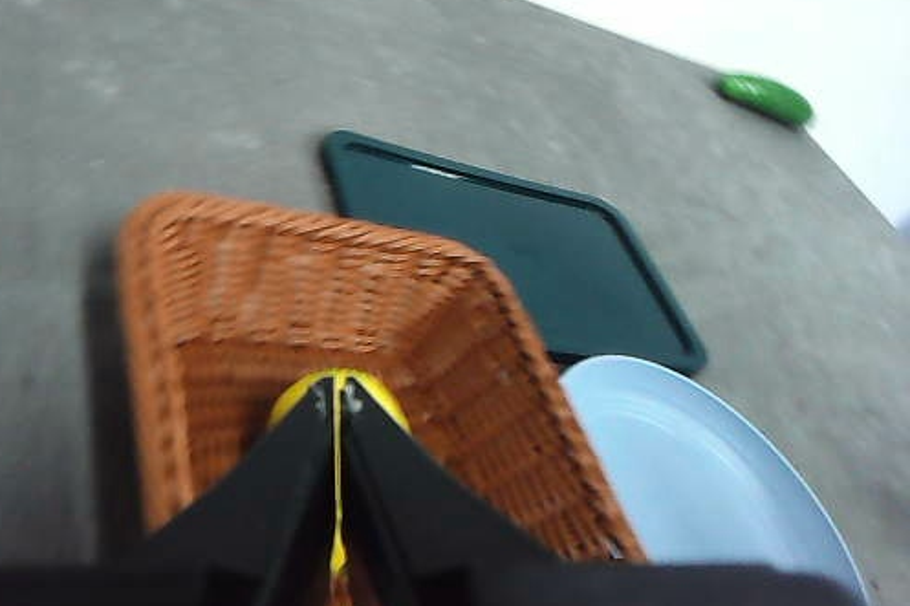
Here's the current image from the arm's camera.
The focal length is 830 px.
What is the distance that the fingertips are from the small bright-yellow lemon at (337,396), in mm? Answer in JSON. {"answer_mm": 6}
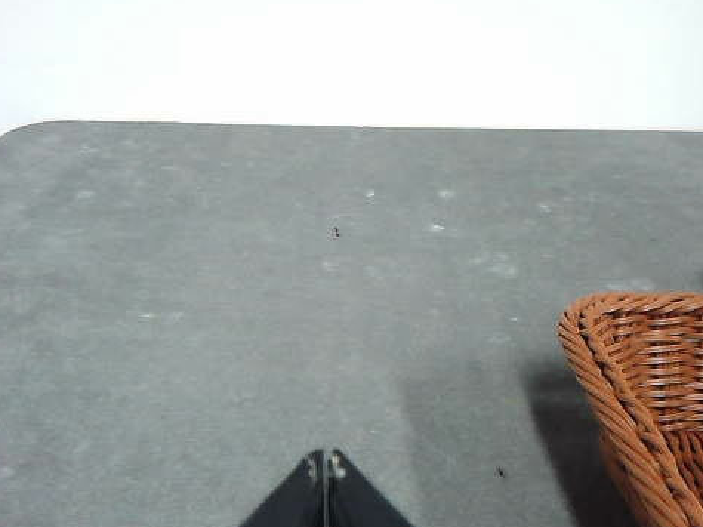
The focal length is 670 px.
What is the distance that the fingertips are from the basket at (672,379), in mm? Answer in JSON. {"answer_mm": 233}
